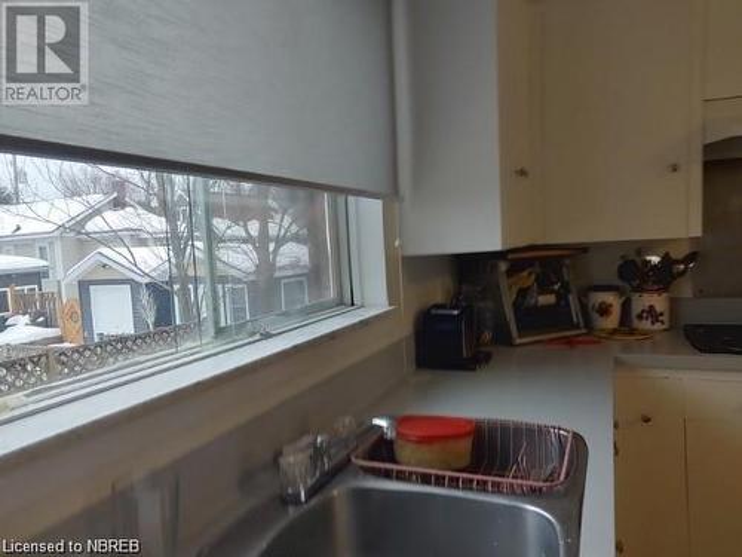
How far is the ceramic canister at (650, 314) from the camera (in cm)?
217.8
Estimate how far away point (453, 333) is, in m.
1.739
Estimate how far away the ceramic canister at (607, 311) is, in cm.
220.9
